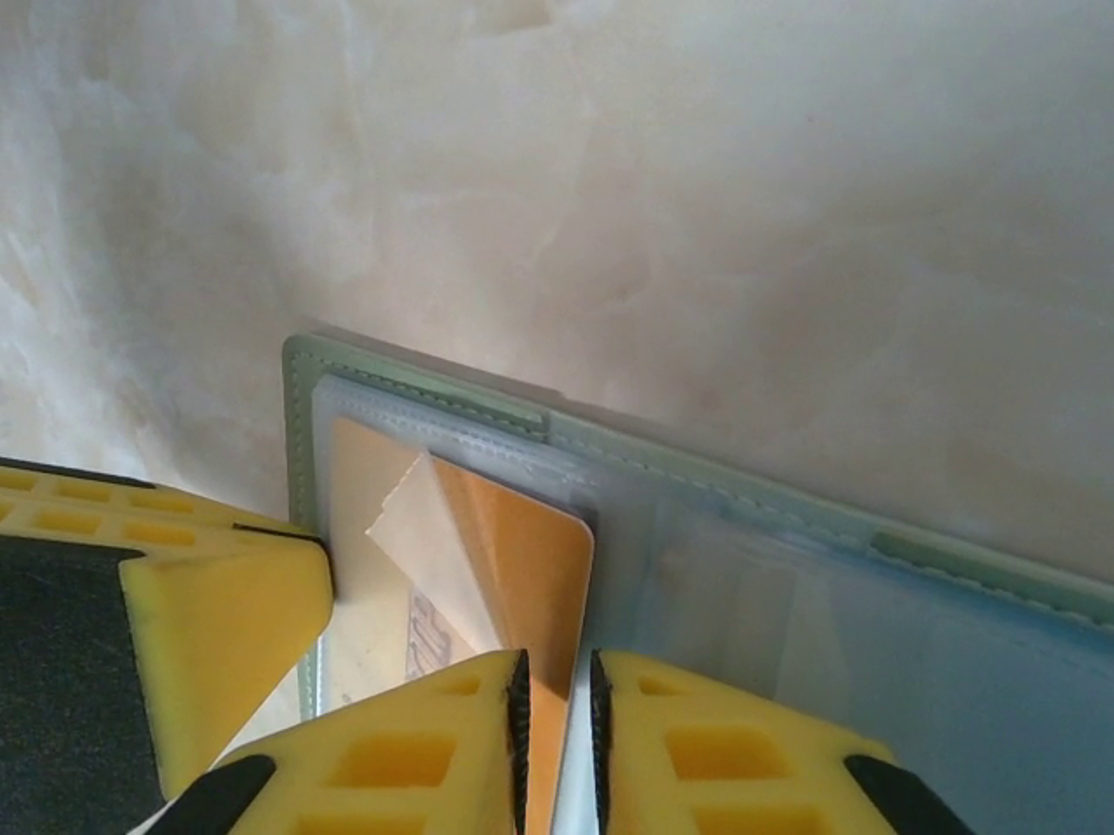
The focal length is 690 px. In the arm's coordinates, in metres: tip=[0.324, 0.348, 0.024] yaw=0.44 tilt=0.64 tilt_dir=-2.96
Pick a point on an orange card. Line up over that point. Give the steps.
Orange card: pixel (531, 555)
Spot straight below the gripper: (586, 660)
Error right in the picture ≈ -0.010 m
Error up in the picture ≈ 0.014 m
Picture right, in the arm's axes = (cos(yaw), sin(yaw)) = (cos(0.44), sin(0.44)) = (0.905, 0.426)
Picture up, in the arm's axes = (-sin(yaw), cos(yaw)) = (-0.426, 0.905)
Move = error right × picture right + error up × picture up = -0.010 × (0.905, 0.426) + 0.014 × (-0.426, 0.905) = (-0.015, 0.008) m
Target = tip + move = (0.324, 0.348) + (-0.015, 0.008) = (0.309, 0.356) m
Length of the move = √((-0.015)² + 0.008²) = 0.017 m
Lined up before the move (within 0.02 m)? 0.017 < 0.02, so yes
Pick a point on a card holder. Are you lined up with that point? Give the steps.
Card holder: pixel (784, 505)
Spot straight below the gripper: (586, 660)
Error right in the picture ≈ 0.025 m
Error up in the picture ≈ 0.030 m
Picture right, in the arm's axes = (cos(yaw), sin(yaw)) = (cos(0.44), sin(0.44)) = (0.905, 0.426)
Picture up, in the arm's axes = (-sin(yaw), cos(yaw)) = (-0.426, 0.905)
Move = error right × picture right + error up × picture up = 0.025 × (0.905, 0.426) + 0.030 × (-0.426, 0.905) = (0.010, 0.038) m
Target = tip + move = (0.324, 0.348) + (0.010, 0.038) = (0.334, 0.386) m
Length of the move = √(0.010² + 0.038²) = 0.039 m
Lined up (within 0.02 m)? 0.039 ≥ 0.02, so no
